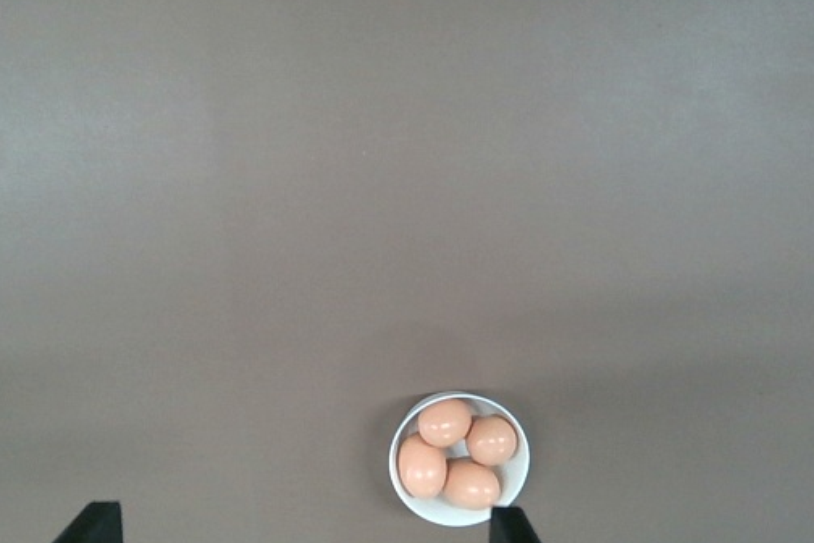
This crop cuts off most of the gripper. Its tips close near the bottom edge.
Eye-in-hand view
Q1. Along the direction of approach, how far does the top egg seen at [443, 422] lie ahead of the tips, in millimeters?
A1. ~342 millimeters

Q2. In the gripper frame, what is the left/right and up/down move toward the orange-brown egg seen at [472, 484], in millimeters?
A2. right: 114 millimeters and down: 142 millimeters

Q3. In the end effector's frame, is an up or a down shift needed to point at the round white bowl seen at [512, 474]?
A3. down

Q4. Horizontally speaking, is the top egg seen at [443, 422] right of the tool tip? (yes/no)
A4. yes

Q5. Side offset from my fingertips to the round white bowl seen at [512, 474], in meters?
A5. right: 0.151 meters

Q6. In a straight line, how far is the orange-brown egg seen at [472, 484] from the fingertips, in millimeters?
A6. ~388 millimeters

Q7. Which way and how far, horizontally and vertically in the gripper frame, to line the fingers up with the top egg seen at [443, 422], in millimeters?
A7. right: 89 millimeters and down: 88 millimeters

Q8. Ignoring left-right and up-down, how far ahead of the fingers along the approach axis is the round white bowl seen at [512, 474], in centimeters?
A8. ~35.5 centimeters

